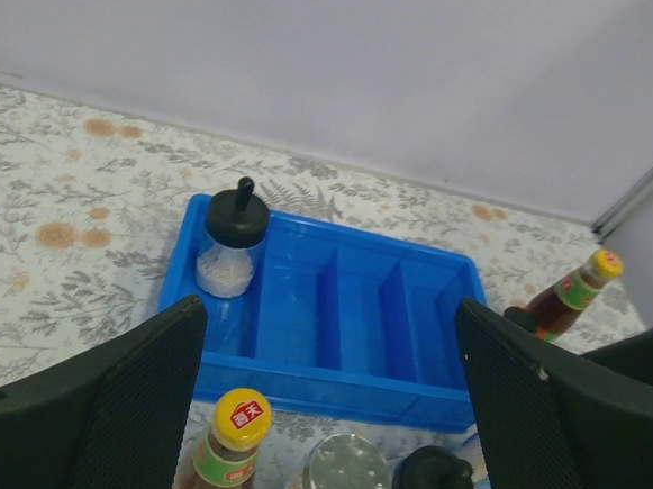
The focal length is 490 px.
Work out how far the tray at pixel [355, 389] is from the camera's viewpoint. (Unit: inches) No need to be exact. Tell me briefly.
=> It's about 18 inches away.
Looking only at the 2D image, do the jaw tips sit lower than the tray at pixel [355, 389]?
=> No.
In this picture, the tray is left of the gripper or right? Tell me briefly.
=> Right, that's it.
